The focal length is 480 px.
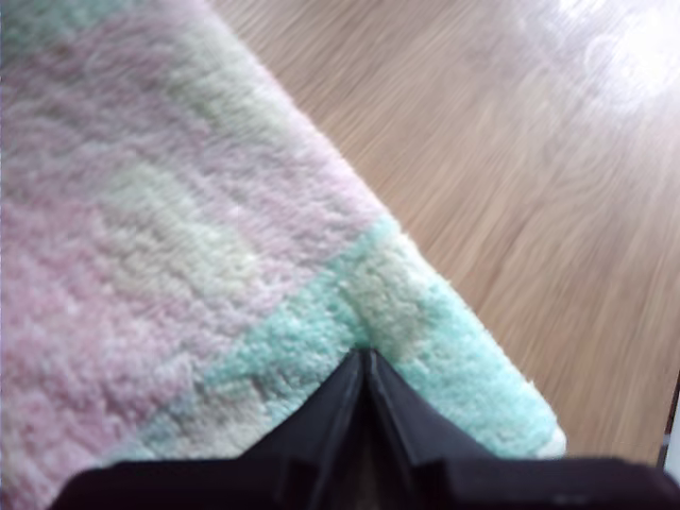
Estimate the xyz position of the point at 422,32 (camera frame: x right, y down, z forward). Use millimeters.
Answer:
(29, -90, 190)

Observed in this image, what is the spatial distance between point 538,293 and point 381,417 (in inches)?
3.96

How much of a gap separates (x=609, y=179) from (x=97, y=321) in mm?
209

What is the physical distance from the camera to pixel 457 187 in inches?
6.76

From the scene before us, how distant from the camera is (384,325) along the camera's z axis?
13.5 cm

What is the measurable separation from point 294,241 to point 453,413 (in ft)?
0.217

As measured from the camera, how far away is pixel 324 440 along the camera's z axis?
8.5cm

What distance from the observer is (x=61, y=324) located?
0.105 meters

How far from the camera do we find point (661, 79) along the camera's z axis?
267mm

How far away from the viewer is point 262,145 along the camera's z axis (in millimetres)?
138

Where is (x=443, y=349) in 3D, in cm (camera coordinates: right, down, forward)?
(2.8, 2.6, 14.0)

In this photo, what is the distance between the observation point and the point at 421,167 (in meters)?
0.166

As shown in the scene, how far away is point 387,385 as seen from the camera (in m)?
0.108

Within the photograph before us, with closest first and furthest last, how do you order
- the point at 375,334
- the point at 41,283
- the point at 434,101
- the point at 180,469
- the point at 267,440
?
the point at 180,469, the point at 267,440, the point at 41,283, the point at 375,334, the point at 434,101

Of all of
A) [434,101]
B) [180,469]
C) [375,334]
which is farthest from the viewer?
[434,101]

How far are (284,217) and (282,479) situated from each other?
0.288ft

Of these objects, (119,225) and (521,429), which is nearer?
(119,225)

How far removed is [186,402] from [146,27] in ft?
0.343

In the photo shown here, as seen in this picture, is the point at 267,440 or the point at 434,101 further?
the point at 434,101

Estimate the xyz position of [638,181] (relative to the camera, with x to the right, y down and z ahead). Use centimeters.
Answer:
(13.6, -3.7, 22.5)

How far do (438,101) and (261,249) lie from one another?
9.5 centimetres

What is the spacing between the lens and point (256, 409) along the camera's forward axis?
117 millimetres

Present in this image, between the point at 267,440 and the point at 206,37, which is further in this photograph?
the point at 206,37
